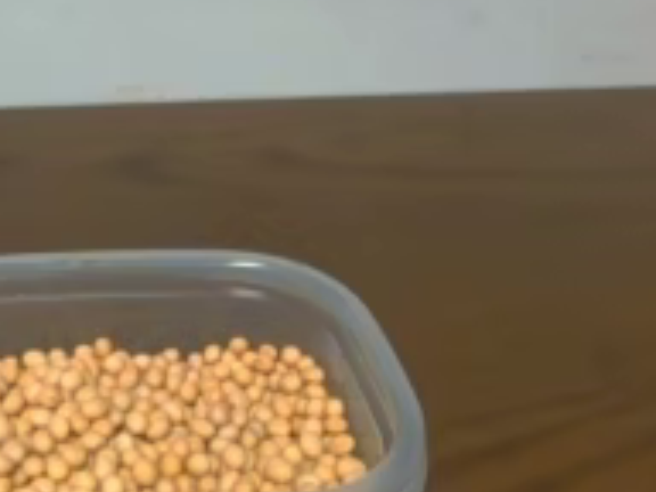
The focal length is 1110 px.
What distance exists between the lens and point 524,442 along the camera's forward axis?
0.40 metres

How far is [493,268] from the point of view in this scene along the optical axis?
0.50 m

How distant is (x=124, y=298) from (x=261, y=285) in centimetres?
4.1

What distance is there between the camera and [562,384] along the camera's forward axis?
16.79 inches

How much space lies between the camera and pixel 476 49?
670 mm

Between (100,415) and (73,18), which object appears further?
(73,18)

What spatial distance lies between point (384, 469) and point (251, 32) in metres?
0.40

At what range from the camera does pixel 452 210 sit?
53.9cm

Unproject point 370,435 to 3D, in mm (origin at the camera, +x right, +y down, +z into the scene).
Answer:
(10, 49, 294)

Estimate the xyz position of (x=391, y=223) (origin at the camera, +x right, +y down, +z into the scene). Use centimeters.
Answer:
(2.6, -1.0, 52.3)

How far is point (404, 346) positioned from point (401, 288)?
43 mm

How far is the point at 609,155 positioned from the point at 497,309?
0.581ft

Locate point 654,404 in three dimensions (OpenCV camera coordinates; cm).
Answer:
(11.1, 5.6, 42.3)

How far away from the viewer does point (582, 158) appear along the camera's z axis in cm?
60.4

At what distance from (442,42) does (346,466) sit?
0.41m

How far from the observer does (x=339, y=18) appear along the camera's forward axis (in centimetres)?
63.4

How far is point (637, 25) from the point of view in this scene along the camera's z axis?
69.6 cm

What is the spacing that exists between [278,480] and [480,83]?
1.438 feet

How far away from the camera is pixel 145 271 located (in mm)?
330
